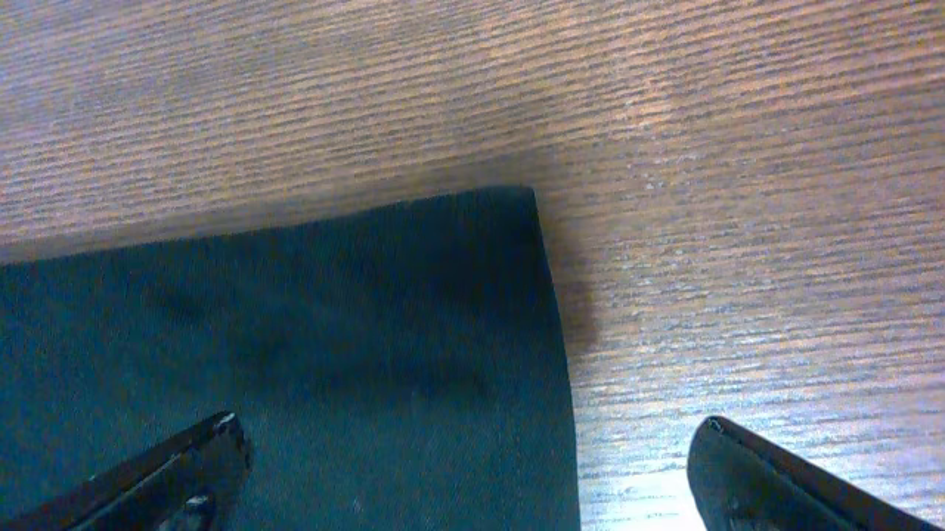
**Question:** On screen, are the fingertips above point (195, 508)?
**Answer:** Yes.

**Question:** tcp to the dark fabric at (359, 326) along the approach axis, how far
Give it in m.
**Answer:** 0.047 m ahead.

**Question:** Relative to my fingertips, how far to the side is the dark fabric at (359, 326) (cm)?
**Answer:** I'd say 3.2 cm left.

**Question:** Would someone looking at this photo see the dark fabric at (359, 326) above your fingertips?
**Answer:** Yes.

